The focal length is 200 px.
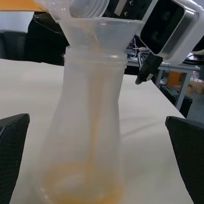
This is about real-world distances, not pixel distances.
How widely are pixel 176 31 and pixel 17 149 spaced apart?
0.488 feet

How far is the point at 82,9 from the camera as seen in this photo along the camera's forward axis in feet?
0.509

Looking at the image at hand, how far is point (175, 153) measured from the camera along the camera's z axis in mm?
96

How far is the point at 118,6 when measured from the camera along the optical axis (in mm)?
181

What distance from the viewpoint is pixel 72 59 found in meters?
0.125

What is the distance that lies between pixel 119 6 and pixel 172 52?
61 millimetres

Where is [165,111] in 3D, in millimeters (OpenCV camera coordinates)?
(137, 20, 450)

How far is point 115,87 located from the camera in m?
0.146

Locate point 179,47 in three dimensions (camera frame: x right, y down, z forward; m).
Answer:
(0.063, -0.044, 0.172)

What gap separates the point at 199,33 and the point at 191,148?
118 millimetres

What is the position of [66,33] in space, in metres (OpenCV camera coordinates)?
(-0.023, -0.044, 0.129)

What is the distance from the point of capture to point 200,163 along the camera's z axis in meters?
0.076

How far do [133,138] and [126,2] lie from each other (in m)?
0.192

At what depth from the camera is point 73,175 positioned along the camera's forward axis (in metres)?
0.183

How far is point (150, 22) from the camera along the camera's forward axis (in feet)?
0.609

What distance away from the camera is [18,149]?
80 mm
